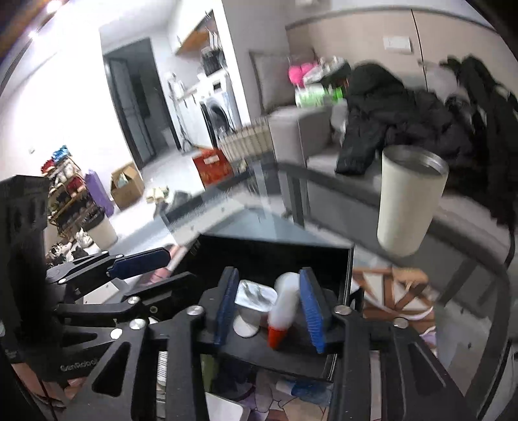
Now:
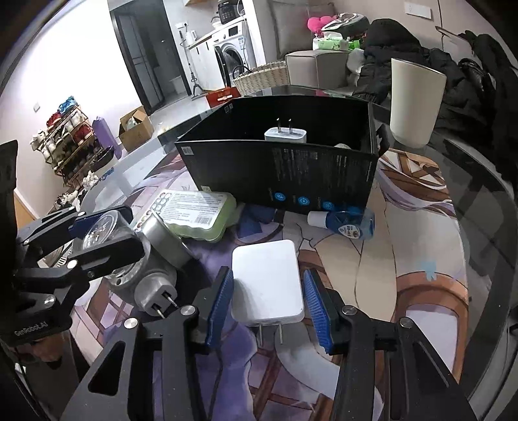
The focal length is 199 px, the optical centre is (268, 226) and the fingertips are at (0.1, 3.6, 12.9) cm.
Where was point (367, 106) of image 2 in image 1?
[348, 252]
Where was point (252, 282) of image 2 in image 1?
out of view
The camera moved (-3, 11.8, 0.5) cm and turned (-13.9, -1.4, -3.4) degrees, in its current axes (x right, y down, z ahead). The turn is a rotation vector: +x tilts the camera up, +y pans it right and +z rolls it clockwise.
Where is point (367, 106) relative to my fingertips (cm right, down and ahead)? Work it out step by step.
In image 1: (348, 252)
Lens distortion: too large to triangulate
Depth by eye ≈ 16.1 cm
Right of the camera ≈ 10.4 cm
Down from the camera ≈ -12.6 cm
Offset = (right, down, depth) - fingertips = (10.4, -12.6, 16.1) - (0.1, 3.6, 12.9) = (10.3, -16.2, 3.2) cm
Between the fingers? no
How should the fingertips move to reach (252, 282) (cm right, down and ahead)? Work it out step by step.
In image 1: out of view, so can't triangulate
Depth by eye ≈ 12.2 cm
Right of the camera = (x - centre x) · depth / focal length = (252 - 268) · 12.2 / 199 = -1.0 cm
Down from the camera = (y - centre y) · depth / focal length = (282 - 226) · 12.2 / 199 = 3.4 cm
Offset = (right, down, depth) - fingertips = (-1.0, 3.4, 12.2) - (0.1, 3.6, 12.9) = (-1.1, -0.2, -0.7) cm
Between the fingers? yes
